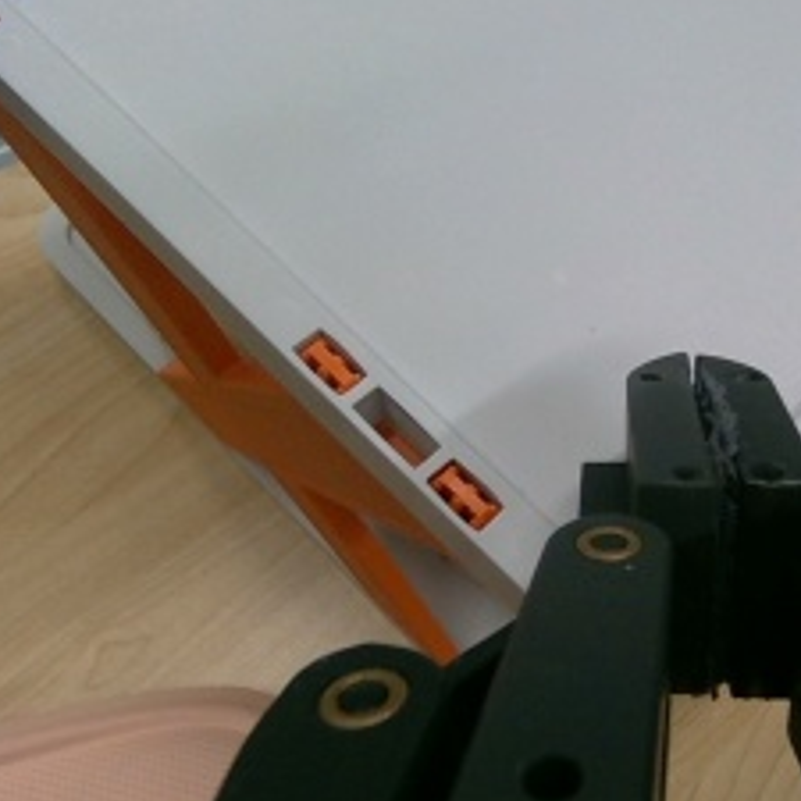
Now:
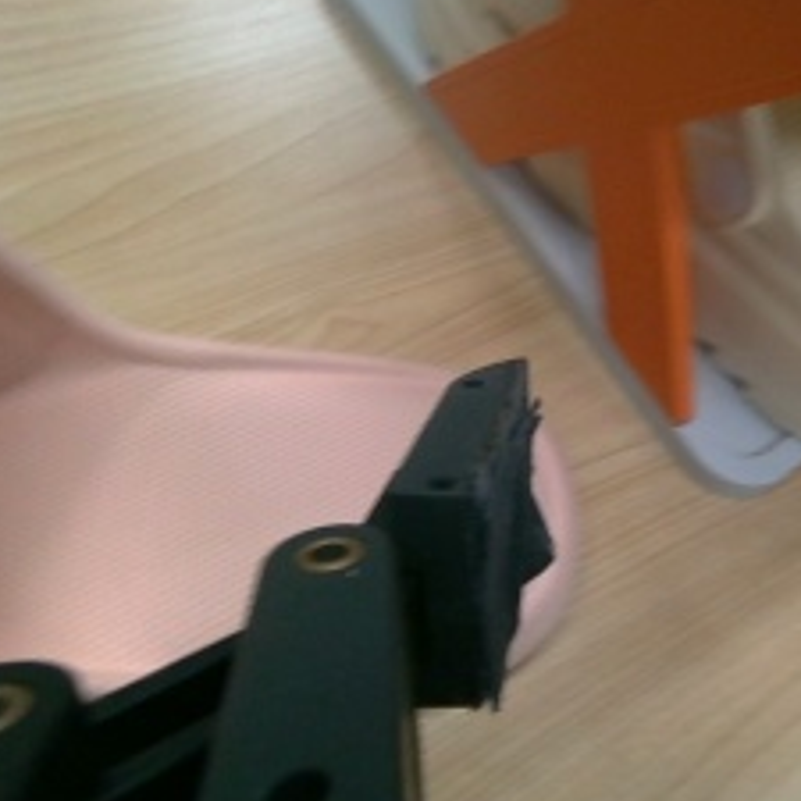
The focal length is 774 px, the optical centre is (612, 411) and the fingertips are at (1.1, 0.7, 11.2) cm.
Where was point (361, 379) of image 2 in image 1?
[120, 737]
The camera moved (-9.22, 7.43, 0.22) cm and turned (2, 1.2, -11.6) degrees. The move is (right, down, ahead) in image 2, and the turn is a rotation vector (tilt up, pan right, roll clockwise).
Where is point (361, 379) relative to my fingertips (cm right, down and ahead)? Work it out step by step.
Same point in image 1: (120, 737)
Lens distortion: small
With the camera's turn undone = (120, 737) rotated by (-2, -1.2, 11.6) degrees = (30, 663)
Shift in x = 30 − 361 = -331 px
Pixels from centre = 30 − 612 = -582 px
Depth = (focal length × move right − pixels from centre × move ahead) / shift = (774 × (-9.22) − (-582) × 0.22) / (-331) = (-7136.28 − (-128.04)) / (-331) = -7008.24 / (-331) = 21.2 cm
Right of the camera = (x − centre x) × depth / focal length = (361 − 612) × 21.2 / 774 = -6.9 cm
Down from the camera = (y − centre y) × depth / focal length = (379 − 411) × 21.2 / 774 = -0.9 cm
From the fingertips = (right, down, depth) − fingertips = (-6.9, -0.9, 21.2) − (1.1, 0.7, 11.2) = (-8.0, -1.6, 10.0) cm
Between the fingers? no
